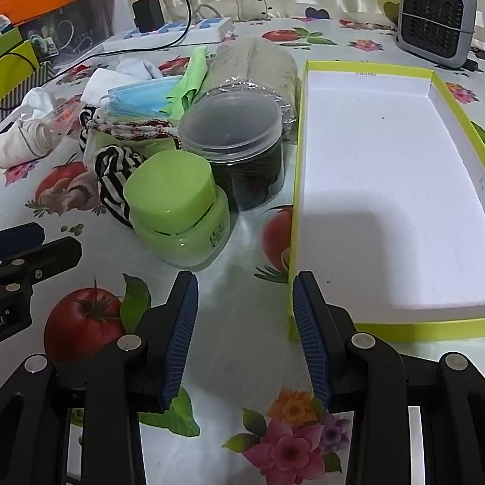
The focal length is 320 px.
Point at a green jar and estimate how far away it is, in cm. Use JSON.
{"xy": [176, 202], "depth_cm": 16.1}
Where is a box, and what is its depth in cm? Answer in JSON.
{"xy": [410, 233], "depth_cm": 19.5}
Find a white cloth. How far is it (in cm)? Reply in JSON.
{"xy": [32, 139], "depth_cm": 30.1}
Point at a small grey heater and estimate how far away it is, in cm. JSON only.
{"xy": [439, 5], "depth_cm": 31.5}
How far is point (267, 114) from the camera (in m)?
0.20
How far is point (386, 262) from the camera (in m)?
0.18
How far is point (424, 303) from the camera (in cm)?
16.0
